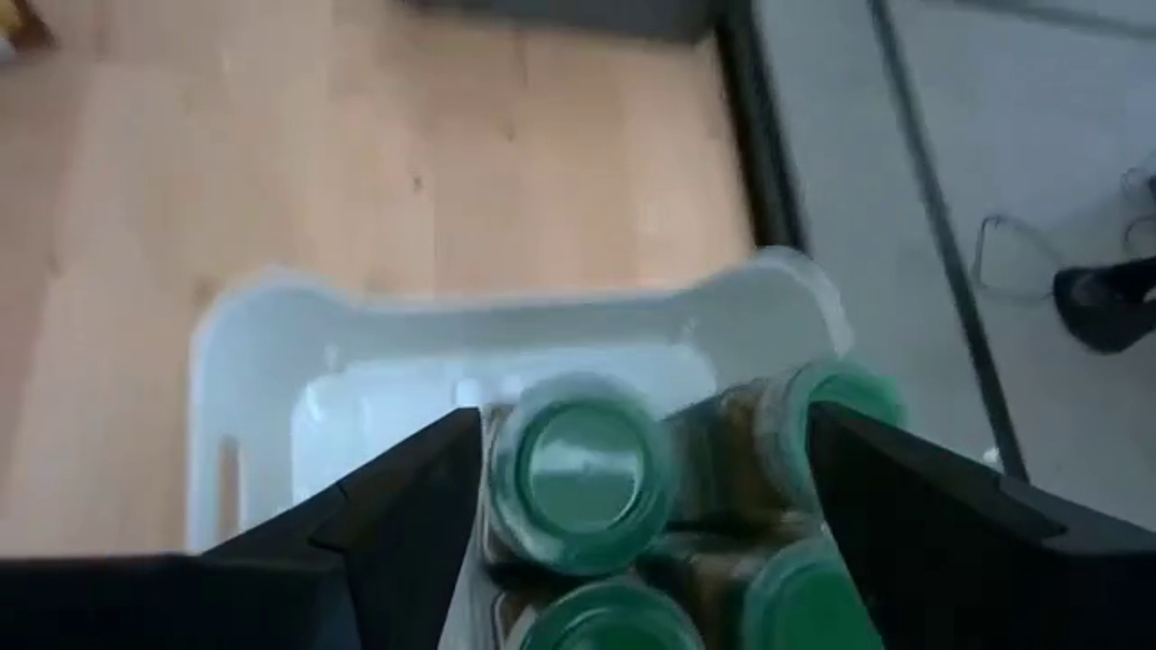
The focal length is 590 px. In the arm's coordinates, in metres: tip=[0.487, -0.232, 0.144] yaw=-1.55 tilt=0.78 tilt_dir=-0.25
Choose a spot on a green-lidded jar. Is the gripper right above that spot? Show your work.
Green-lidded jar: pixel (580, 463)
Spot straight below the gripper: (594, 455)
Offset right in the picture ≈ -0.003 m
Offset up in the picture ≈ -0.002 m
Picture right, in the arm's axes = (cos(yaw), sin(yaw)) = (cos(-1.55), sin(-1.55)) = (0.021, -1.000)
Picture up, in the arm's axes = (-sin(yaw), cos(yaw)) = (1.000, 0.021)
Move = offset right × picture right + offset up × picture up = -0.003 × (0.021, -1.000) + (-0.002) × (1.000, 0.021) = (-0.002, 0.003) m
Target = tip + move = (0.487, -0.232) + (-0.002, 0.003) = (0.485, -0.229) m
Distance to move = √((-0.002)² + 0.003²) = 0.004 m
Lined up (within 0.02 m)? 0.004 < 0.02, so yes
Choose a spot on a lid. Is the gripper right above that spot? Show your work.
Lid: pixel (611, 614)
Spot straight below the gripper: (594, 455)
Offset right in the picture ≈ 0.005 m
Offset up in the picture ≈ -0.034 m
Picture right, in the arm's axes = (cos(yaw), sin(yaw)) = (cos(-1.55), sin(-1.55)) = (0.021, -1.000)
Picture up, in the arm's axes = (-sin(yaw), cos(yaw)) = (1.000, 0.021)
Move = offset right × picture right + offset up × picture up = 0.005 × (0.021, -1.000) + (-0.034) × (1.000, 0.021) = (-0.034, -0.006) m
Target = tip + move = (0.487, -0.232) + (-0.034, -0.006) = (0.453, -0.238) m
Distance to move = √((-0.034)² + (-0.006)²) = 0.035 m
Lined up (within 0.02 m)? 0.035 ≥ 0.02, so no
